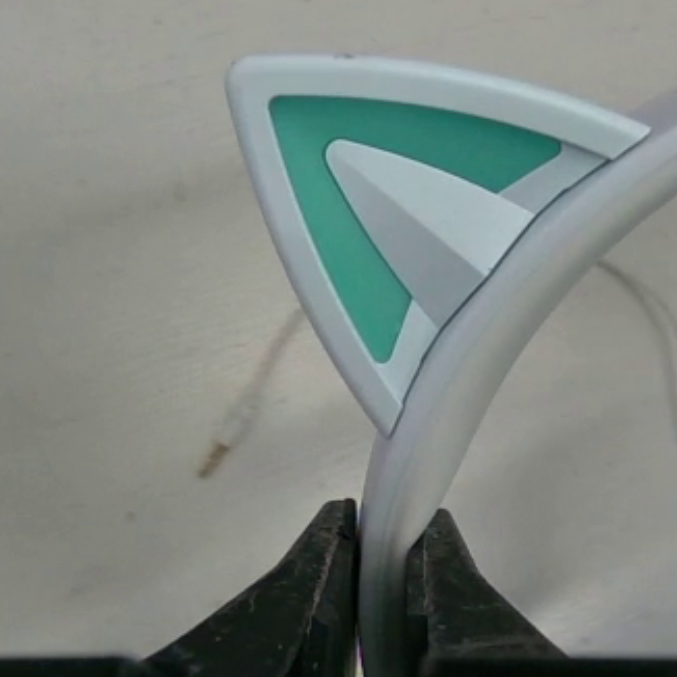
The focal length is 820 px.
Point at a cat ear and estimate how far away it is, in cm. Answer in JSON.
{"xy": [401, 175], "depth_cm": 10.6}
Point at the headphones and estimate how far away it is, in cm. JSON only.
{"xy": [439, 202], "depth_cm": 10.7}
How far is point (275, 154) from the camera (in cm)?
10.5
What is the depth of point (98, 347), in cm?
28.9
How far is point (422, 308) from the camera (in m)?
0.112
